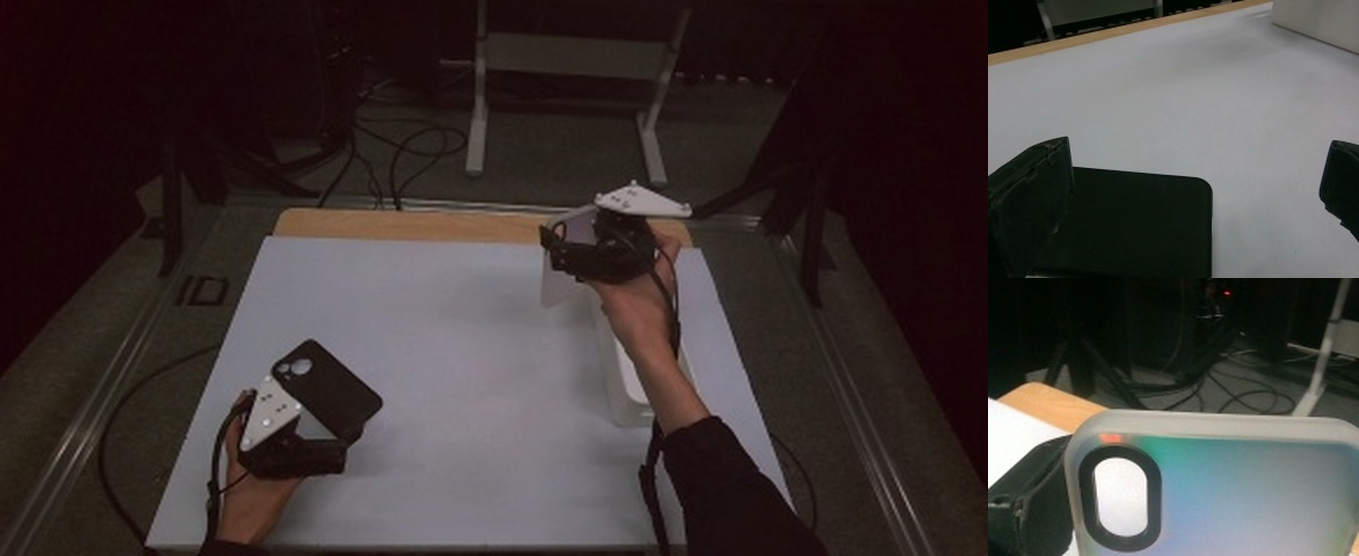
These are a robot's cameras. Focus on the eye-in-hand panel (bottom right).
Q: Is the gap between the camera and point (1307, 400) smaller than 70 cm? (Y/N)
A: N
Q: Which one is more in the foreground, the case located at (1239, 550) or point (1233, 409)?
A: The case located at (1239, 550), by the look of it.
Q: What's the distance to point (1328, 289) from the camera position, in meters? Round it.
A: That's 1.67 m.
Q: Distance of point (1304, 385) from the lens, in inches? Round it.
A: It's roughly 71 in from the lens.
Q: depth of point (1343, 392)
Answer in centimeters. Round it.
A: That's 175 cm.
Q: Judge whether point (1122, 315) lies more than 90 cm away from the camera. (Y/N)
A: Y
